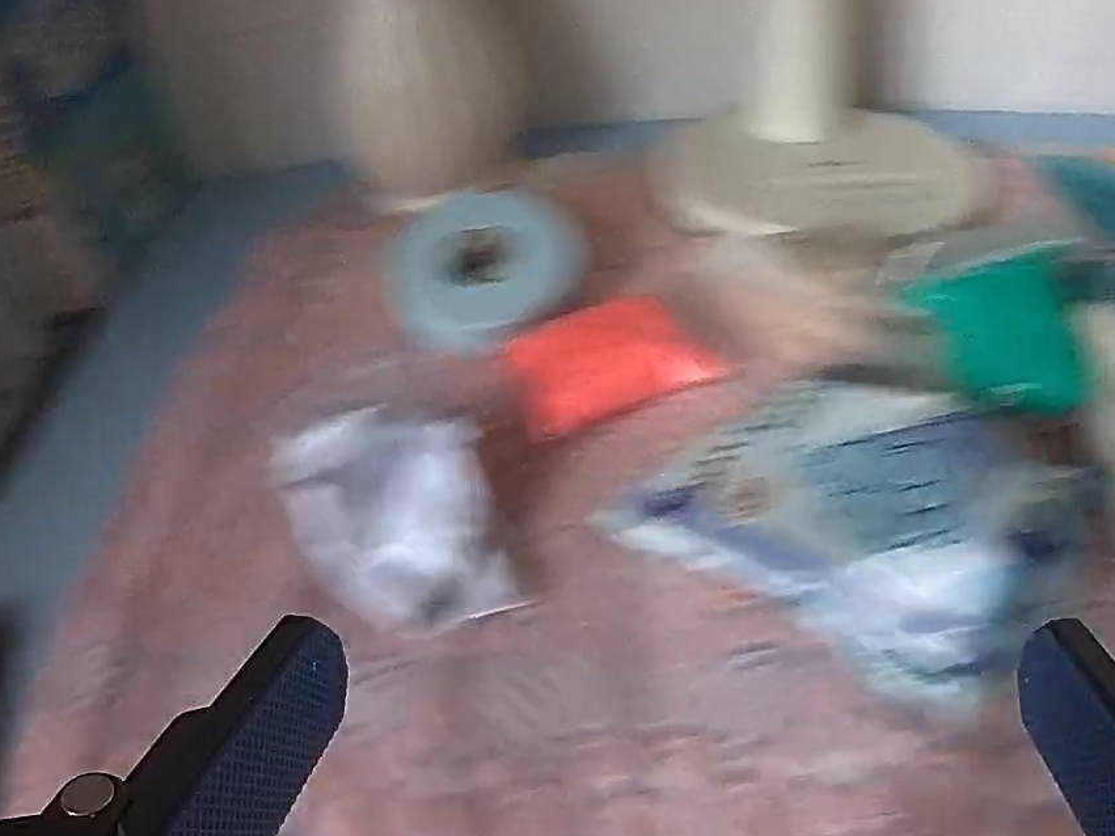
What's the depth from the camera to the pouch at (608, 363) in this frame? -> 253 mm
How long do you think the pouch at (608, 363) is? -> 60 mm
